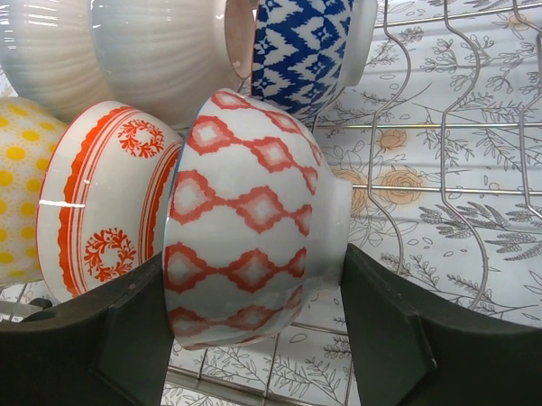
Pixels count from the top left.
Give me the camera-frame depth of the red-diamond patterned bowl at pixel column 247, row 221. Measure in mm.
roughly 112 millimetres
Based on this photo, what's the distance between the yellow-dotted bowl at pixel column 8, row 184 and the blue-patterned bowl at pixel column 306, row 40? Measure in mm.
roughly 160 millimetres
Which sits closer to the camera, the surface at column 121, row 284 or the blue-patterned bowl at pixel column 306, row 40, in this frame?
the surface at column 121, row 284
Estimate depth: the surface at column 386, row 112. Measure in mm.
roughly 272 millimetres
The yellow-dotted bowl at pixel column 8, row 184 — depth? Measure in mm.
roughly 171 millimetres
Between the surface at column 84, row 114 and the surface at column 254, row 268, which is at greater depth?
the surface at column 84, row 114
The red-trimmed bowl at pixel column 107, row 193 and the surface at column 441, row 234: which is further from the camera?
the surface at column 441, row 234
